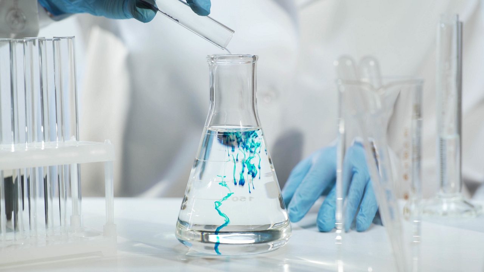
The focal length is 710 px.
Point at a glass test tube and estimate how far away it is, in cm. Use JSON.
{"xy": [47, 125], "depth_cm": 55.8}
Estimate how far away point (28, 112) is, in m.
0.56
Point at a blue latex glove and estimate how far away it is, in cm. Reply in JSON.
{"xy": [324, 181], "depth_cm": 66.3}
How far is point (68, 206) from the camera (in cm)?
56.1
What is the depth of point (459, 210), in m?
0.70
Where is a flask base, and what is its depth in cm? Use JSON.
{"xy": [233, 238], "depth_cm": 51.7}
